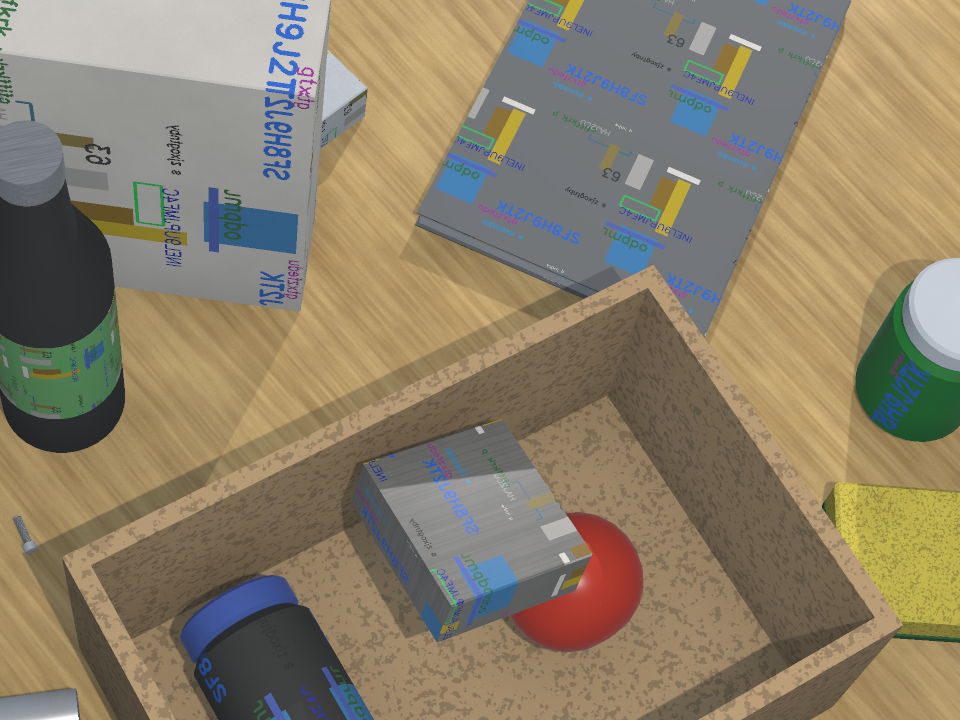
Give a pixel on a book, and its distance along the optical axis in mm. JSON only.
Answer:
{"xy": [632, 139], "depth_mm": 1141}

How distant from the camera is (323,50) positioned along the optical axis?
0.933 meters

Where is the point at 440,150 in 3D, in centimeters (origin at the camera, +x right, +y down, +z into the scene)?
(-2.1, -11.2, 114.1)

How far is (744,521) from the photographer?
0.999 m

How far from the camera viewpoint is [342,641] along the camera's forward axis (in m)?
1.012

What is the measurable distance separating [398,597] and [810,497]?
0.689 feet

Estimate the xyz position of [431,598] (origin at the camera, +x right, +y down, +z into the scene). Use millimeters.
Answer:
(-21, 103, 922)

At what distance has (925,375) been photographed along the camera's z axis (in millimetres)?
1029

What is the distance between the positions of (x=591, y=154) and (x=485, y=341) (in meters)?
0.122

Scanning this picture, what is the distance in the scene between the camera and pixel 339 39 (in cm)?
116.6

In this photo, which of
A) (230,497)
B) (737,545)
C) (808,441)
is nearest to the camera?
(230,497)

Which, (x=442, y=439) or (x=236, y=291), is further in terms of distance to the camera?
(x=236, y=291)

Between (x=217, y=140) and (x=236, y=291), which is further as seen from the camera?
(x=236, y=291)

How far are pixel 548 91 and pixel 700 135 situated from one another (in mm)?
85

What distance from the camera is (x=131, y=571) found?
36.42 inches

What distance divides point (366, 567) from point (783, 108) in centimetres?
34.9

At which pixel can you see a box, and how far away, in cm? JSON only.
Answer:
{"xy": [470, 528], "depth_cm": 93.7}

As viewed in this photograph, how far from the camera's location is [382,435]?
0.953 meters

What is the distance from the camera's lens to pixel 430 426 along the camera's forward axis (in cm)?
97.8
